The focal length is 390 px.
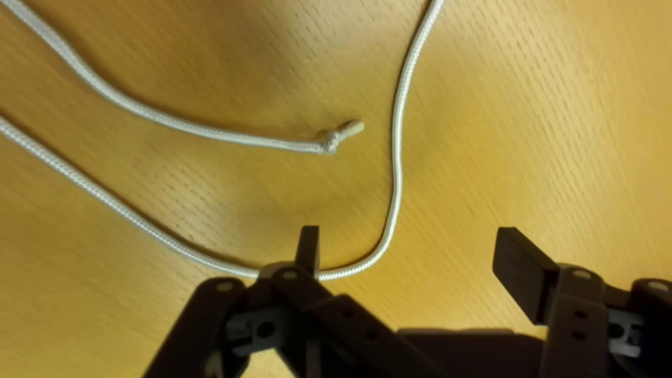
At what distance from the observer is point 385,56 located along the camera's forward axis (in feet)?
0.716

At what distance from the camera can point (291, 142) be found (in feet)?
0.717

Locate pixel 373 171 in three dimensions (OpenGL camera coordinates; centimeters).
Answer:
(2.3, 1.3, -24.3)

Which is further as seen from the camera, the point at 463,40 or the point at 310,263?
the point at 463,40

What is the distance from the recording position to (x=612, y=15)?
0.248 meters

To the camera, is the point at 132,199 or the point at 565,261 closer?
the point at 132,199

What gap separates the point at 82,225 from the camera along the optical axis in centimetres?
20.7

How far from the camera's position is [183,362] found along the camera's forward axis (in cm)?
8.3

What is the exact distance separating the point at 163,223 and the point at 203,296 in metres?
0.130

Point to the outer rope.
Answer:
(397, 158)

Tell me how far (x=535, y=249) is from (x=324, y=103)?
133mm

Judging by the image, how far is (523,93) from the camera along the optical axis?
0.251m

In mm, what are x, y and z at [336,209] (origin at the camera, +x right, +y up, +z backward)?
(-1, -12, -245)

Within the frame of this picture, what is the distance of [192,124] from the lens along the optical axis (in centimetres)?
20.2

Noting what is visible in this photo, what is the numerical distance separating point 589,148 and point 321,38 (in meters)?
0.215

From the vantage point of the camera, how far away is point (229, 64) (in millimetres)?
198

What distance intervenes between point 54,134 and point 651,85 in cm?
37.8

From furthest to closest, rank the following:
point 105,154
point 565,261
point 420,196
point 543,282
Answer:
point 565,261 > point 420,196 > point 105,154 > point 543,282
